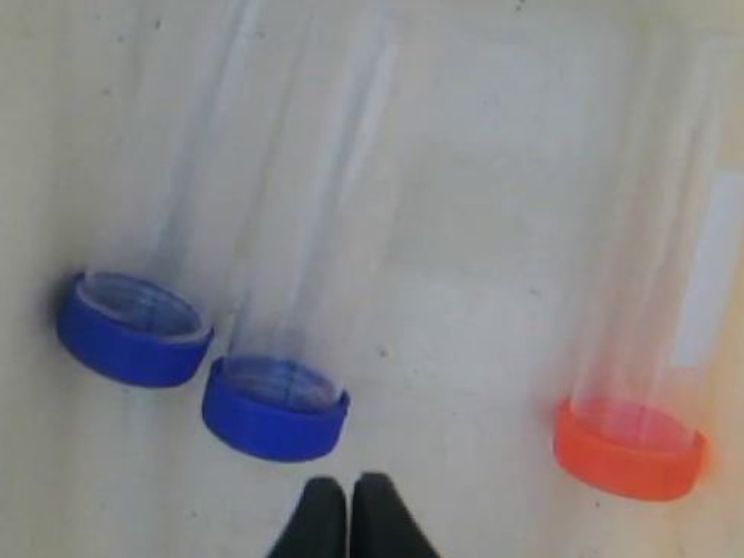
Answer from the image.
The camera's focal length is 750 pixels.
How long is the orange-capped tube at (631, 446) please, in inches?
I'd put the orange-capped tube at (631, 446) at 4.1 in.

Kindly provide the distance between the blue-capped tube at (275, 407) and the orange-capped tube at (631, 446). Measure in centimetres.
Looks like 8.4 cm.

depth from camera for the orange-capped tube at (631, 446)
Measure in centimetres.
Around 17.8 cm.

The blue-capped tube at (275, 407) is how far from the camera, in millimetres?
I'd estimate 168 mm.

